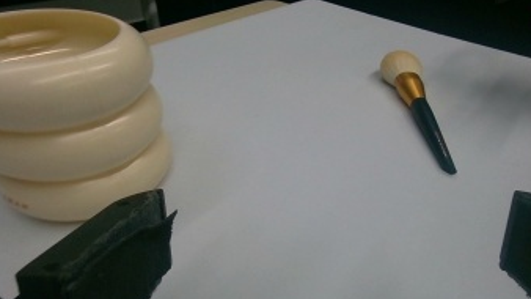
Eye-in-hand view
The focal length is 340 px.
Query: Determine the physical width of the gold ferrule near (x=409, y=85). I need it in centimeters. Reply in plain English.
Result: Best guess: 2.8 centimeters.
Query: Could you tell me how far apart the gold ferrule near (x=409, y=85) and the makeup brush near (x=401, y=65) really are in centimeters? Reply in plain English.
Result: Estimated: 3.3 centimeters.
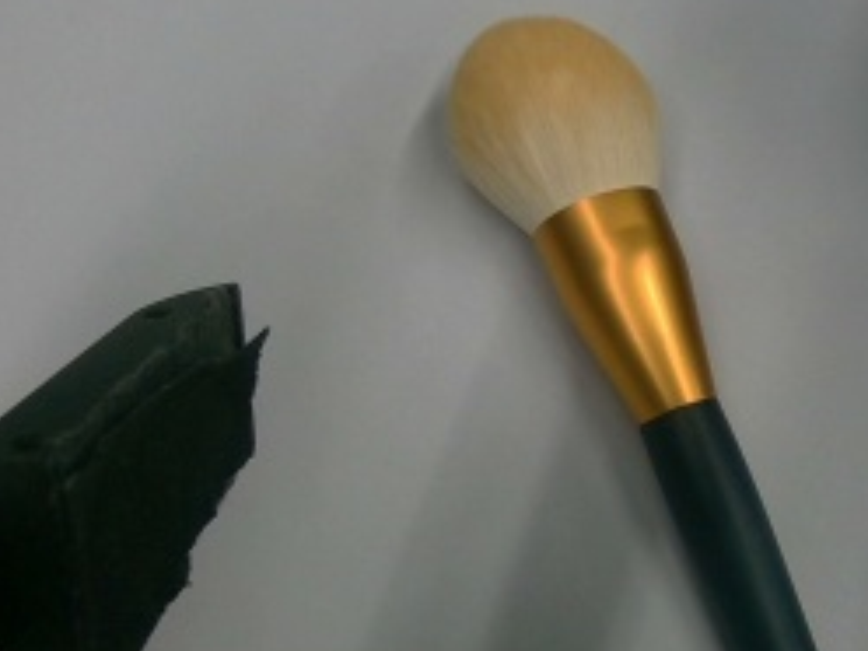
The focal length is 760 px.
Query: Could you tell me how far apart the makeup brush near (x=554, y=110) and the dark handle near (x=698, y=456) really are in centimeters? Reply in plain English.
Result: Estimated: 7.2 centimeters.
